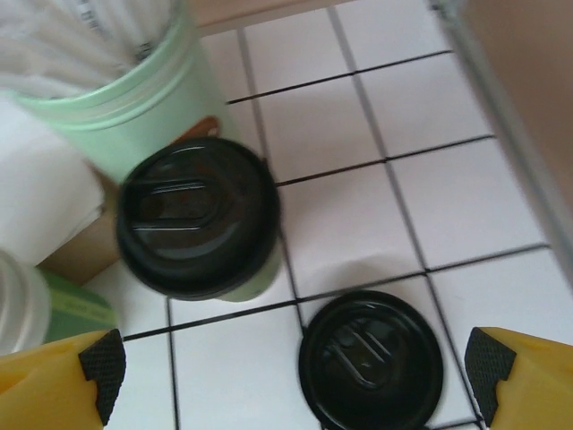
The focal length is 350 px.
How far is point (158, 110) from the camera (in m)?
0.185
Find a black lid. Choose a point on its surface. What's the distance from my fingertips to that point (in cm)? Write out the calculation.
Where the fingertips would meet: pixel (294, 349), depth ≈ 9.3 cm
Black lid: pixel (371, 367), depth ≈ 22.7 cm
Forward = object depth - fingertip depth = 22.7 - 9.3 = 13.4 cm
Right of the fingertips ≈ 5.3 cm
Down from the fingertips ≈ 6.2 cm
Straight-line distance = √(forward² + right² + down²) = √(13.4² + 5.3² + 6.2²) = 15.7 cm
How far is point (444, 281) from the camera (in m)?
0.261
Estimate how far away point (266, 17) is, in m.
0.385
